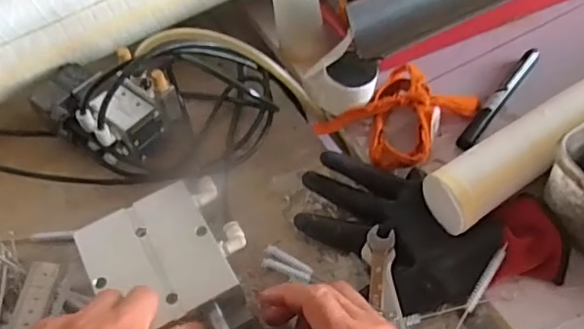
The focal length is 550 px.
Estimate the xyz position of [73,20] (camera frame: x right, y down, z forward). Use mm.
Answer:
(-213, -141, 552)

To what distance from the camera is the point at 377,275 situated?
0.441 metres

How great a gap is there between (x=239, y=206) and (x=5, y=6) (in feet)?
0.931

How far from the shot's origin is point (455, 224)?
1.413ft

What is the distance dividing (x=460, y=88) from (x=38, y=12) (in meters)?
0.416

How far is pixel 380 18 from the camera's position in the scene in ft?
1.586

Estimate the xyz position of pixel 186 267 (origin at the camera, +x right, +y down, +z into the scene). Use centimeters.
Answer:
(-8.0, 7.8, 42.3)

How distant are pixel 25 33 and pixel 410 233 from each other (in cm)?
40.7

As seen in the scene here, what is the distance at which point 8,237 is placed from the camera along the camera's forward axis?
492 millimetres

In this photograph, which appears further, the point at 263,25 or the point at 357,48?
the point at 263,25

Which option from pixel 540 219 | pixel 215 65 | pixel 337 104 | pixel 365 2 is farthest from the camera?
pixel 215 65

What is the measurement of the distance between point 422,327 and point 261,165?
0.676ft

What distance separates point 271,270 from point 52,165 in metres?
0.252

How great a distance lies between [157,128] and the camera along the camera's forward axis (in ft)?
1.734

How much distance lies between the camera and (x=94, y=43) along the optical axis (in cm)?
56.0

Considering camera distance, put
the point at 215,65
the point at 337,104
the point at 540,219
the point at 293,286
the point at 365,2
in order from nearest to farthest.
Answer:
the point at 293,286 < the point at 540,219 < the point at 365,2 < the point at 337,104 < the point at 215,65

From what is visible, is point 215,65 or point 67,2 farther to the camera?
point 215,65

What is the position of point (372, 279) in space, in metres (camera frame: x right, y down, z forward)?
(0.064, 0.092, 0.440)

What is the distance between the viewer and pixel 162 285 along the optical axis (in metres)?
0.418

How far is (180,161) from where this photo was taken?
0.558 m

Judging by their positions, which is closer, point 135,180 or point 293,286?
point 293,286

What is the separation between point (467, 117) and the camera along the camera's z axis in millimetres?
517

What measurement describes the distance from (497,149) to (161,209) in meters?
0.274
